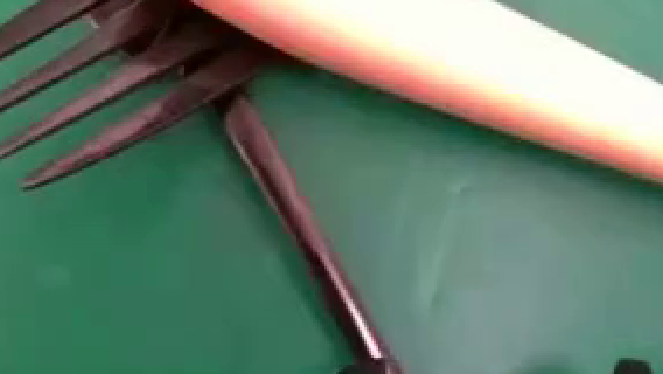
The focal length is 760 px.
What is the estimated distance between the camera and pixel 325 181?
118 millimetres

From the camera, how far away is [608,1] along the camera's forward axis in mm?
130

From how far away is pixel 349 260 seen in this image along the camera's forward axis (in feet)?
0.38

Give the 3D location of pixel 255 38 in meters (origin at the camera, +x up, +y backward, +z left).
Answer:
(0.022, -0.118, 0.011)

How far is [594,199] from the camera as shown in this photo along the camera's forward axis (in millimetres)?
120

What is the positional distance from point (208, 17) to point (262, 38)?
1.4cm

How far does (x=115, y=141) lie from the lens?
116 mm

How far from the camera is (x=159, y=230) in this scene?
114 mm

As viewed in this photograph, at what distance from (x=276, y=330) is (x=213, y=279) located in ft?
0.04

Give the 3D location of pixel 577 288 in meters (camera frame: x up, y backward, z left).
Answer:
(-0.016, -0.116, -0.039)

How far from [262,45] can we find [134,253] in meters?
0.04

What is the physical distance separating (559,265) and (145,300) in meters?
0.06

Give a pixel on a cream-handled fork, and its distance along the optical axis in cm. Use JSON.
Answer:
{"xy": [477, 64], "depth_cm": 10.4}

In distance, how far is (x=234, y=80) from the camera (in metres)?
0.12

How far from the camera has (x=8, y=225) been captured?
0.11 m
